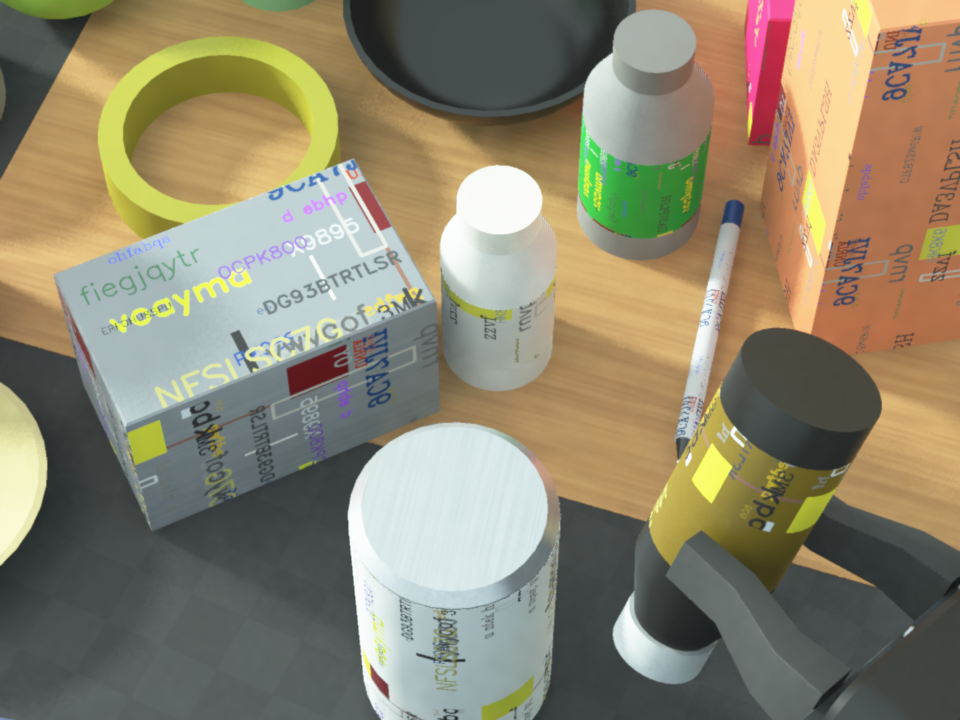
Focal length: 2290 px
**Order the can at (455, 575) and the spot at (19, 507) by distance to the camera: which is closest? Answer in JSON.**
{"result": "can at (455, 575)"}

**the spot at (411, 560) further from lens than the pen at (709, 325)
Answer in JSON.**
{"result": false}

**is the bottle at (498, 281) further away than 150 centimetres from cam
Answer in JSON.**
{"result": false}

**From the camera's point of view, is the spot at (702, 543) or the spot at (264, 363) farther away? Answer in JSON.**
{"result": "spot at (264, 363)"}

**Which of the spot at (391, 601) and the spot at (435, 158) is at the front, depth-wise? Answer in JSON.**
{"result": "spot at (391, 601)"}

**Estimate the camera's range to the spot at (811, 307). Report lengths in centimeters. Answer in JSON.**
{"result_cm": 85.7}

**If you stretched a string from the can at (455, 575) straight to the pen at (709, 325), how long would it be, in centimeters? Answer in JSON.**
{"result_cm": 22.3}

